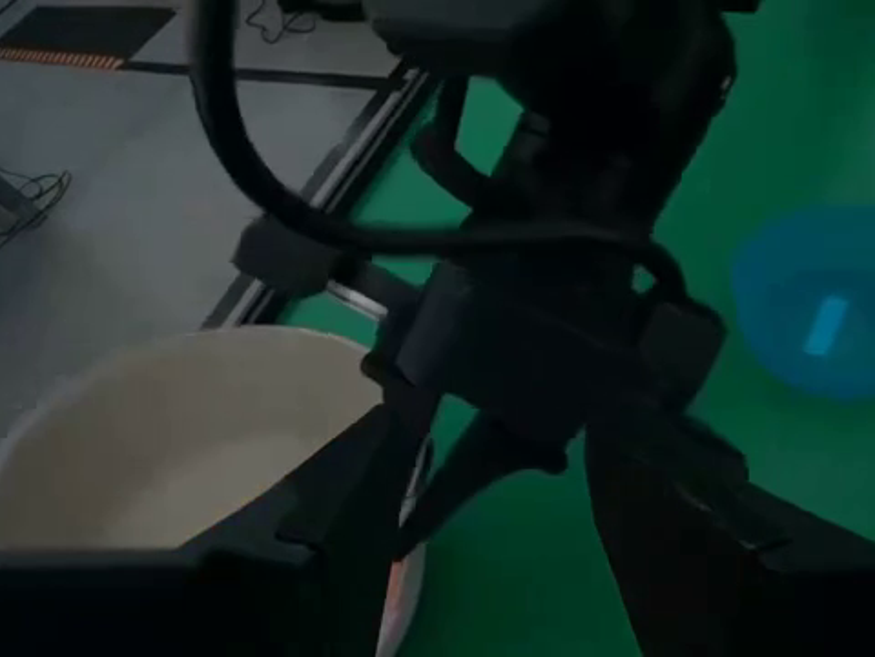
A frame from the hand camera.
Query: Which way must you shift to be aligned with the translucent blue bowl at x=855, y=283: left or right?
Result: Looks like right.
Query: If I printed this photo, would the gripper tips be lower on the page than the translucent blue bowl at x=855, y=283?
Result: Yes.
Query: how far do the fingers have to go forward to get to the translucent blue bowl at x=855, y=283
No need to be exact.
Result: 0.26 m along the approach axis.
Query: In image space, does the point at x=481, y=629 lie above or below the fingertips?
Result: The point at x=481, y=629 appears below the fingertips in the photo.
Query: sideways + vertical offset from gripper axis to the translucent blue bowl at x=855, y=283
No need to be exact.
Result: It's 0.24 m right and 0.04 m down.
